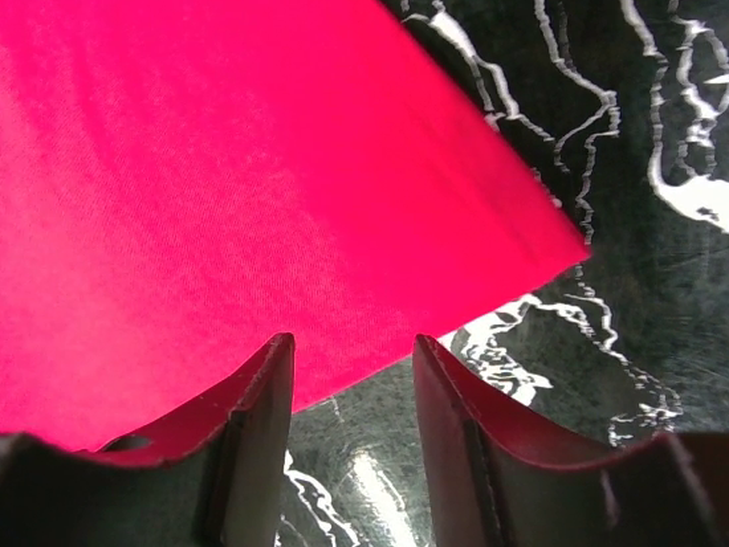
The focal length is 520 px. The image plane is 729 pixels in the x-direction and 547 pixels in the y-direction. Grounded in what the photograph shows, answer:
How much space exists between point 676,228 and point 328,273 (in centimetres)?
12.3

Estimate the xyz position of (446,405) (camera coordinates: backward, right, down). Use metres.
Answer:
(-0.099, 0.016, 0.025)

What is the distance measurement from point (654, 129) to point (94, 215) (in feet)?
0.748

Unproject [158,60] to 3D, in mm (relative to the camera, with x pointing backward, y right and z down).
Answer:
(-193, -77, -80)

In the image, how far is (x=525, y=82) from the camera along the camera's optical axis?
159mm

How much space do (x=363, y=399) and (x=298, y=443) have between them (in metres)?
0.052

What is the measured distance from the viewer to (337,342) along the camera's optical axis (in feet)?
0.734

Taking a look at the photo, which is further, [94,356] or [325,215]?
[94,356]

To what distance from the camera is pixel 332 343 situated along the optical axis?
225mm

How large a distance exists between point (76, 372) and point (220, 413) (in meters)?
0.256

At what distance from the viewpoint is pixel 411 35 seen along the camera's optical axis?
163 millimetres

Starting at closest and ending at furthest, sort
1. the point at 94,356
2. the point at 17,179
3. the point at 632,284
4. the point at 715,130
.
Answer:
the point at 715,130 → the point at 632,284 → the point at 17,179 → the point at 94,356

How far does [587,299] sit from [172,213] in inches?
6.66

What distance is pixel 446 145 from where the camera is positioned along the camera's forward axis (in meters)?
0.173

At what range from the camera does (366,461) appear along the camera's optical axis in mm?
254

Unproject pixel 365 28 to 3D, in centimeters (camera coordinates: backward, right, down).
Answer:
(-16.6, 0.0, -7.8)

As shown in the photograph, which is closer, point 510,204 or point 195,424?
point 195,424

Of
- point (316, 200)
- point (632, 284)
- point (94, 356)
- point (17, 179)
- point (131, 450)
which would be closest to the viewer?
point (131, 450)

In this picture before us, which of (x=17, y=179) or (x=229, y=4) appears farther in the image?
(x=17, y=179)

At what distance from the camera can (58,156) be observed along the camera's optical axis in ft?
0.753

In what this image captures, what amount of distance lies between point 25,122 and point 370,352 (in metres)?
0.182

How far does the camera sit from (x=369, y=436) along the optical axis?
246 millimetres

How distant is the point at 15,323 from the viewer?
0.975 ft
